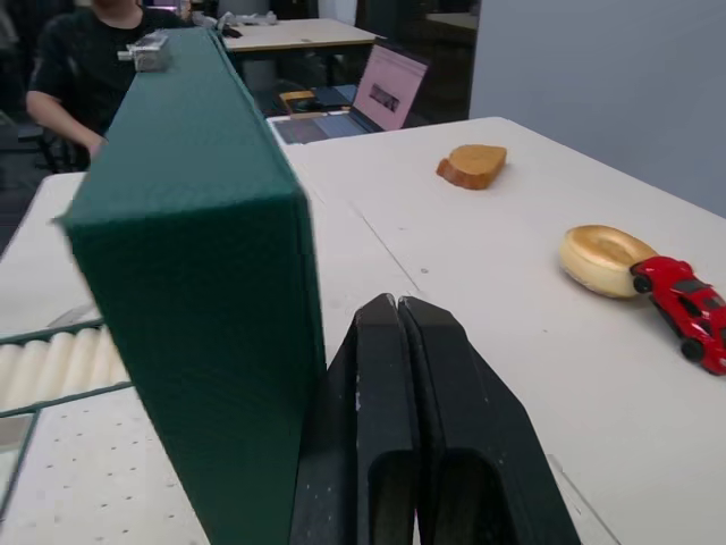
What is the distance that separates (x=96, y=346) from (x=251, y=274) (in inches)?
13.64

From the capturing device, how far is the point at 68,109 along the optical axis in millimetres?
1170

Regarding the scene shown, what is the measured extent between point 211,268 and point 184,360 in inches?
0.71

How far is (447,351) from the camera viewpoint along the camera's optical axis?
7.0 cm

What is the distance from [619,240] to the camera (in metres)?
0.402

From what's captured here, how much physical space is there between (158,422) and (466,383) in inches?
2.18

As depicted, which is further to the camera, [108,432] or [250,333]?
[108,432]

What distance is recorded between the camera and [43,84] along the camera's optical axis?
3.628 feet

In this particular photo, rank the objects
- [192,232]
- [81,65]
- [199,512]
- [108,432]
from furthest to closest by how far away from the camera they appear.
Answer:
1. [81,65]
2. [108,432]
3. [199,512]
4. [192,232]

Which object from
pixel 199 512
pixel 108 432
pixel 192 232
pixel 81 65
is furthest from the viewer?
pixel 81 65

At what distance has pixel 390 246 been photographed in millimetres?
469

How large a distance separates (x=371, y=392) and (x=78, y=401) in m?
0.323

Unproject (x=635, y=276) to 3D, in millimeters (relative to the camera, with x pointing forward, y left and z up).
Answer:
(354, -220, -4)

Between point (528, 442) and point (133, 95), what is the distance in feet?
0.428

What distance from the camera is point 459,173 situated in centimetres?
57.2

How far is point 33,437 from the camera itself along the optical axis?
0.930 feet

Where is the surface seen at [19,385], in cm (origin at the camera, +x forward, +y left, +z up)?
(31.5, 24.6, -8.2)

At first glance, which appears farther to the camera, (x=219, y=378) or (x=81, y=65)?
(x=81, y=65)

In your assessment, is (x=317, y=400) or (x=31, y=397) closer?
(x=317, y=400)

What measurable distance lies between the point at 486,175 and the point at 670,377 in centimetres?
32.3

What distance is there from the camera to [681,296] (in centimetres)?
32.9

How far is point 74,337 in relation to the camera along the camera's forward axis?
358 millimetres

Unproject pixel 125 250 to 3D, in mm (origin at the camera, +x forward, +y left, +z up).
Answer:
(61, 33, 3)
